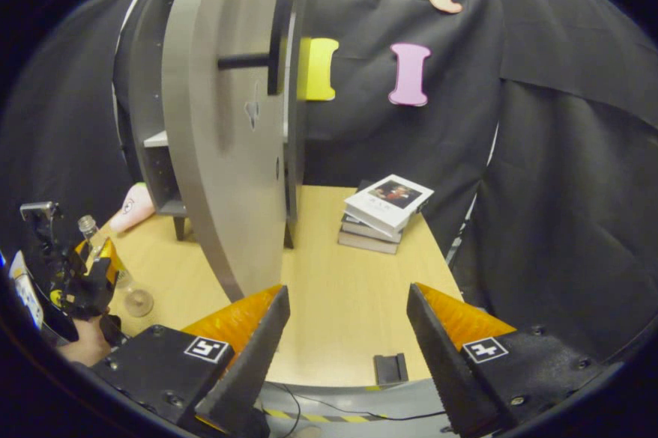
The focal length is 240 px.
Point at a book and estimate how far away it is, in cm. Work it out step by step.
Location: (349, 239)
Edges: (339, 237), (397, 249)
Size in the image = √((397 − 339)² + (249 − 237)²) = 59 px
Physical size ≈ 15.5 cm
Distance from the camera = focal length × physical size / size in the image = 240 × 15.5 / 59 = 63.1 cm
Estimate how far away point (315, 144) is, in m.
0.871
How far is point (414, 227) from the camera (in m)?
0.692
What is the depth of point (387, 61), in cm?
72.3
